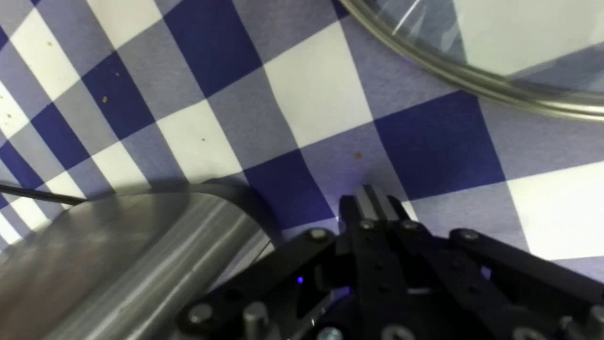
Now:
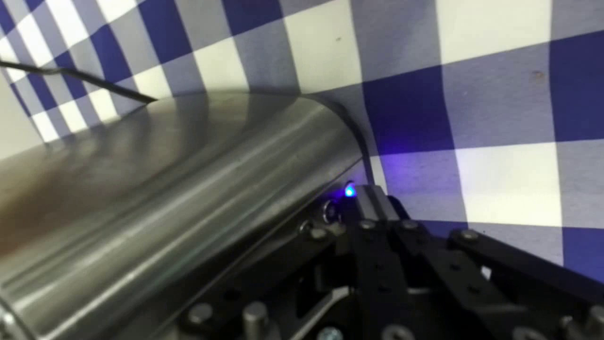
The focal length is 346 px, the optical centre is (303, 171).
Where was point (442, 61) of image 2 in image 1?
[299, 145]
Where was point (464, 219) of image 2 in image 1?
hidden
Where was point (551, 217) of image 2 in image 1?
hidden
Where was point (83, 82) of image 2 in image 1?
[2, 194]
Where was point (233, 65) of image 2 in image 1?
[128, 165]
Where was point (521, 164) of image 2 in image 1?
hidden
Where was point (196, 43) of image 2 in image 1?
[91, 148]
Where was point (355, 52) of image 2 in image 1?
[227, 144]
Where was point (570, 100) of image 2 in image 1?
[407, 166]
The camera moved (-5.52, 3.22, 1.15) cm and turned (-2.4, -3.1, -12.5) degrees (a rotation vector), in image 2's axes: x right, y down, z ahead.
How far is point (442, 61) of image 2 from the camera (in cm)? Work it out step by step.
Match in image 1: (299, 145)
Lens distortion: small
Without the rotation = (299, 145) rotated by (2.4, 3.1, 12.5) degrees = (325, 132)
Disparity in x = 325 - 442 = -117 px
Pixels from centre = 325 - 303 = 22 px
Depth = (focal length * move right - pixels from centre * move ahead) / disparity = (346 * (-5.52) - 22 * 1.15) / (-117) = (-1909.92 - 25.3) / (-117) = -1935.22 / (-117) = 16.5 cm
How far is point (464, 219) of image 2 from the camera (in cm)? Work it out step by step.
Match in image 1: hidden, so can't triangulate
Depth by eye: about 19.3 cm
